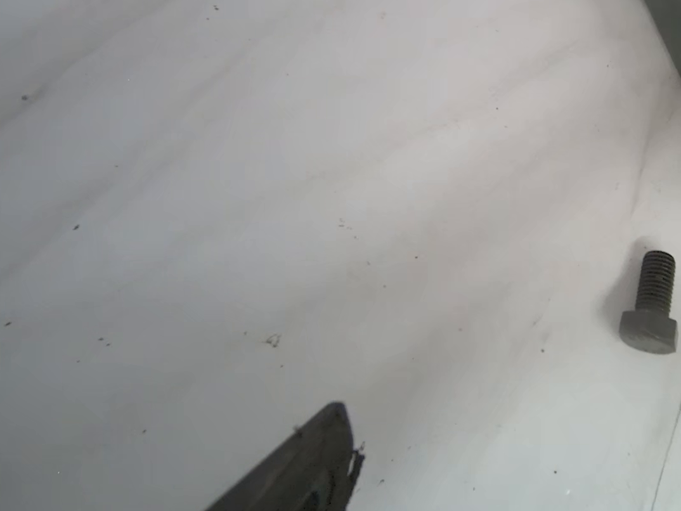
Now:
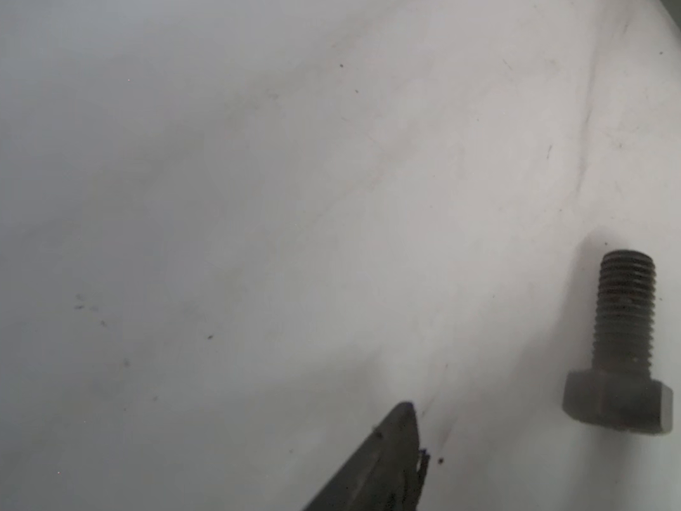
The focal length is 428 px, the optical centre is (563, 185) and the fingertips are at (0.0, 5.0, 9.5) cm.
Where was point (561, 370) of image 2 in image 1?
[617, 311]
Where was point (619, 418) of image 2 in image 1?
[654, 335]
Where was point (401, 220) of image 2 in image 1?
[528, 210]
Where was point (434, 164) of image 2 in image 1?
[549, 180]
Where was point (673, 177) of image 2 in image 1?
out of view
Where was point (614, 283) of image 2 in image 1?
[652, 268]
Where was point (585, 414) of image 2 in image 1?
[632, 334]
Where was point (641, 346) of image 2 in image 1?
[665, 303]
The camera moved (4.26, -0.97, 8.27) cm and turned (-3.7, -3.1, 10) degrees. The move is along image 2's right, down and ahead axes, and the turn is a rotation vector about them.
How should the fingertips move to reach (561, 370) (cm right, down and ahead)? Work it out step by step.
In image 1: (617, 311)
Lens distortion: small
With the camera's turn undone = (617, 311) rotated by (3.7, 3.1, -10) degrees = (658, 270)
Parallax in y = 270 − 370 = -100 px
Pixels from centre = 270 − 185 = 85 px
Depth = (focal length × move down − pixels from centre × move ahead) ÷ parallax = (428 × (-0.97) − 85 × 8.27) ÷ (-100) = (-415.16 − 702.95) ÷ (-100) = -1118.11 ÷ (-100) = 11.2 cm
Right of the camera ≈ -0.1 cm
Down from the camera ≈ 4.6 cm
From the fingertips = (right, down, depth) − fingertips = (-0.1, 4.6, 11.2) − (0.0, 5.0, 9.5) = (-0.1, -0.4, 1.7) cm
Between the fingers? no
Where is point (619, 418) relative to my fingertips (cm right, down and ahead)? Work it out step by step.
In image 1: (654, 335)
Lens distortion: small
With the camera's turn undone = (654, 335) rotated by (3.7, 3.1, -10) degrees = (699, 287)
Parallax in y = 287 − 418 = -131 px
Pixels from centre = 287 − 185 = 102 px
Depth = (focal length × move down − pixels from centre × move ahead) ÷ parallax = (428 × (-0.97) − 102 × 8.27) ÷ (-131) = (-415.16 − 843.54) ÷ (-131) = -1258.7 ÷ (-131) = 9.6 cm
Right of the camera ≈ 1.3 cm
Down from the camera ≈ 4.9 cm
From the fingertips = (right, down, depth) − fingertips = (1.3, 4.9, 9.6) − (0.0, 5.0, 9.5) = (1.3, -0.1, 0.1) cm
Between the fingers? yes
